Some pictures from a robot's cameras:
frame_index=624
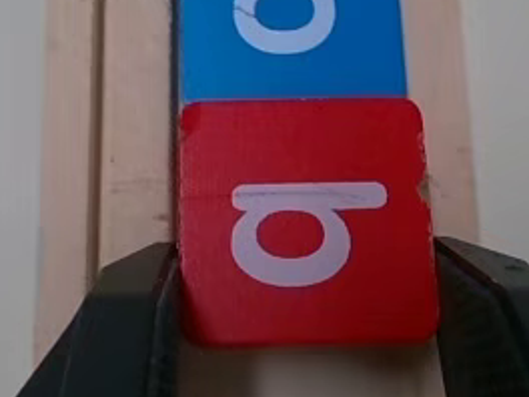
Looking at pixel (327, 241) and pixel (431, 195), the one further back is pixel (431, 195).
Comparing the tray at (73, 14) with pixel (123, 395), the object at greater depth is the tray at (73, 14).
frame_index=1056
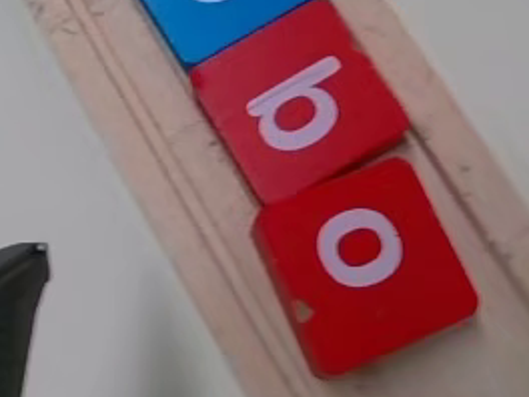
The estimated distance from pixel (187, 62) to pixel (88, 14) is four centimetres.
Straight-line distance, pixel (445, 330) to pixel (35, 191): nine centimetres.
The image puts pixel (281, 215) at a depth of fourteen centimetres.
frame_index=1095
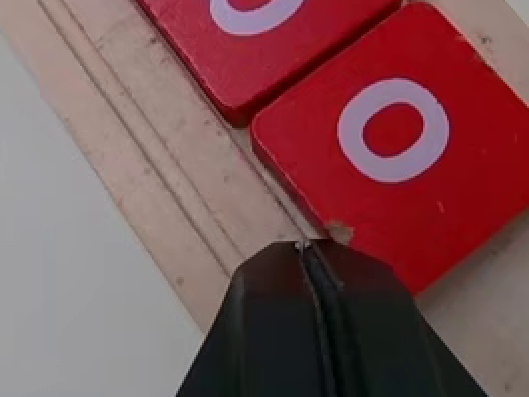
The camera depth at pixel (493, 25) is twelve centimetres.
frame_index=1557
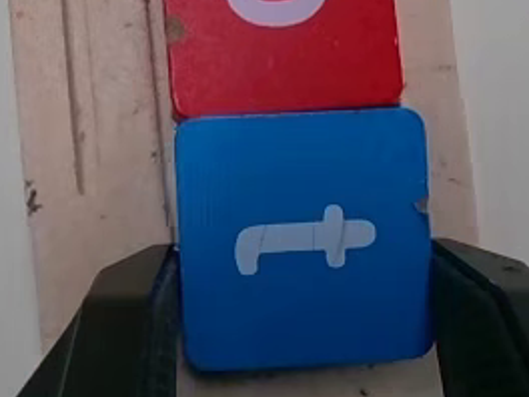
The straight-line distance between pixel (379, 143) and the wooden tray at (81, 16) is five centimetres.
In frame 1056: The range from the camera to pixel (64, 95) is seventeen centimetres.
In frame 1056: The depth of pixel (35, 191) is seventeen centimetres.
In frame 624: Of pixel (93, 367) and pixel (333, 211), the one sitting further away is pixel (333, 211).
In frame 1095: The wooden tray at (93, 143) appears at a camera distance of thirteen centimetres.
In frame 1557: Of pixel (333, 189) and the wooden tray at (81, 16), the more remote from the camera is the wooden tray at (81, 16).
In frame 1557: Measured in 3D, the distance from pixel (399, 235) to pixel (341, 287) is one centimetre.
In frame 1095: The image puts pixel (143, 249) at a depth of thirteen centimetres.
